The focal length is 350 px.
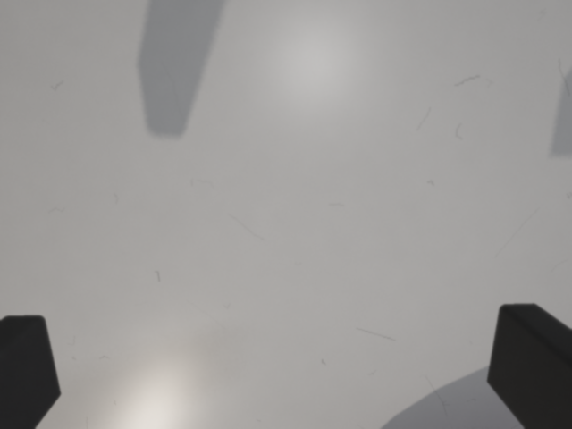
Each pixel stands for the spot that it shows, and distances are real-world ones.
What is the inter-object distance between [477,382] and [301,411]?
65mm

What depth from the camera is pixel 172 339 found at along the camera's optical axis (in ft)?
0.401

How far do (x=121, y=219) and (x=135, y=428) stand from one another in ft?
0.278

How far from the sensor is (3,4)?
0.091 m

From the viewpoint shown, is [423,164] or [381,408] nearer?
[423,164]

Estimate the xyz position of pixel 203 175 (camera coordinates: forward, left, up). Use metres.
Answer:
(0.104, 0.024, 0.011)

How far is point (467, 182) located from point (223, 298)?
0.276 ft

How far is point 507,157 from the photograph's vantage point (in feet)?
0.335

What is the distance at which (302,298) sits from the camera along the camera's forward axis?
11.7 cm

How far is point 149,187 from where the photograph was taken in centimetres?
10.5

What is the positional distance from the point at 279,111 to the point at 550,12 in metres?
0.074

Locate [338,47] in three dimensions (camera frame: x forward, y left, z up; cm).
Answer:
(9.3, -1.4, 4.4)

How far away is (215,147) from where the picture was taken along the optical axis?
0.102m

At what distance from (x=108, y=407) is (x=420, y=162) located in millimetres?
140

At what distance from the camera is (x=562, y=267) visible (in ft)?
0.371

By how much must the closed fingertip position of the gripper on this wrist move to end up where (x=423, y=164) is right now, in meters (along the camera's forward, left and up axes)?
(0.024, -0.042, 0.045)

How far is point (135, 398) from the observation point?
0.130 m

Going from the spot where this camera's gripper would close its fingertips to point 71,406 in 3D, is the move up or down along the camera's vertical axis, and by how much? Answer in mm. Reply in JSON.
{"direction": "down", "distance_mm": 41}

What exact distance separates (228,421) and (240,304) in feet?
0.168

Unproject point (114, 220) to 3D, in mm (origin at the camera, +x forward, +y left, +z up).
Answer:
(109, 53, -2)

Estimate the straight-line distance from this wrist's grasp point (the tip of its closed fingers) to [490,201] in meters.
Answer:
0.077

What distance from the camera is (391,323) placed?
12.0 centimetres

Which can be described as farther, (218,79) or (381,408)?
(381,408)

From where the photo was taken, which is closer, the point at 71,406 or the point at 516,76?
the point at 516,76

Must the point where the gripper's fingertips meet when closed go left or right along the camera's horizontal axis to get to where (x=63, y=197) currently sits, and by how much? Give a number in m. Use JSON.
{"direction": "left", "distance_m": 0.065}
